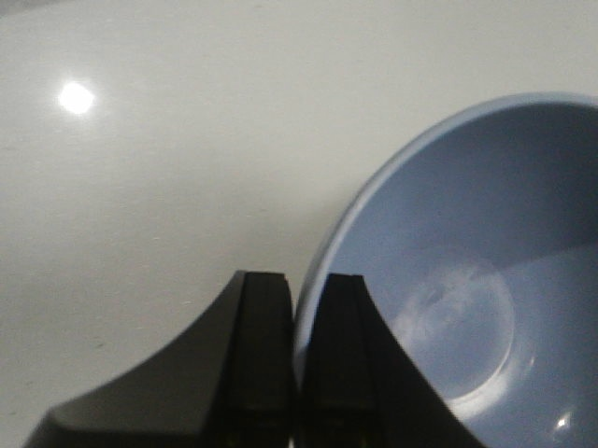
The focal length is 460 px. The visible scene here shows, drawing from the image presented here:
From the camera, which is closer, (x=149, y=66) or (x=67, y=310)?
(x=67, y=310)

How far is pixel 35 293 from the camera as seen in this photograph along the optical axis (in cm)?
26.3

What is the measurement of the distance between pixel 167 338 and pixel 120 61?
0.592ft

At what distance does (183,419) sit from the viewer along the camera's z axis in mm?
63

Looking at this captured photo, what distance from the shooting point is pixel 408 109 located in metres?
0.329

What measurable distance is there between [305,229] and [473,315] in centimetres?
14.4

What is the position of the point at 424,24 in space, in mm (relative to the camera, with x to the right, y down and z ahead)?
(94, -134, 347)

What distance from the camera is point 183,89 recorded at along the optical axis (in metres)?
0.306

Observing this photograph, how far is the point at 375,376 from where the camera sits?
80 mm

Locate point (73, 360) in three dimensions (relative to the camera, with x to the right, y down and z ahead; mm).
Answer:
(-127, 88, 259)

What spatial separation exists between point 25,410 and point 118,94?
19.1 cm

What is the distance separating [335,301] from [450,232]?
7.5cm

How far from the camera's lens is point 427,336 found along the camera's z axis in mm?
164

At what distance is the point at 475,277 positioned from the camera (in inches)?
6.59

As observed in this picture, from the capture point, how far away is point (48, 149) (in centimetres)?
28.3

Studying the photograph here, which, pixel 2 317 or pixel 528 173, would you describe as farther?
pixel 2 317

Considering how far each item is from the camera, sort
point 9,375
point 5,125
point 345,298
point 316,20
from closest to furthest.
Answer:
point 345,298, point 9,375, point 5,125, point 316,20

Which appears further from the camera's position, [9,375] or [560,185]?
[9,375]

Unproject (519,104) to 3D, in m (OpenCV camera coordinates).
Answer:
(0.060, -0.027, 0.127)

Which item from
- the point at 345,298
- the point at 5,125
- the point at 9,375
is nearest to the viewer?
the point at 345,298

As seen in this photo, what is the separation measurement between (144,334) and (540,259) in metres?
0.211

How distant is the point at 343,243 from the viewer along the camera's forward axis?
14.4cm

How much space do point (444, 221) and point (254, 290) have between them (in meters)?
0.080
